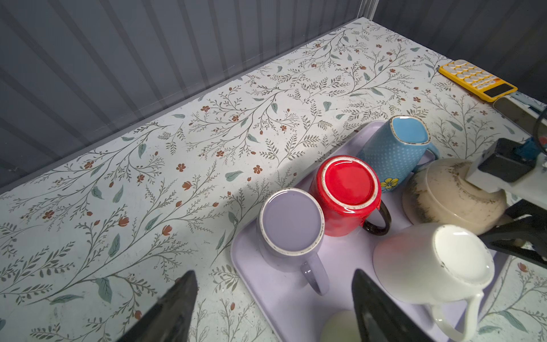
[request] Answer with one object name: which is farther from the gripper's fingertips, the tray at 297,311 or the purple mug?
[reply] the tray
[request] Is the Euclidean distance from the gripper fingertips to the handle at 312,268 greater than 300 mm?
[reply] no
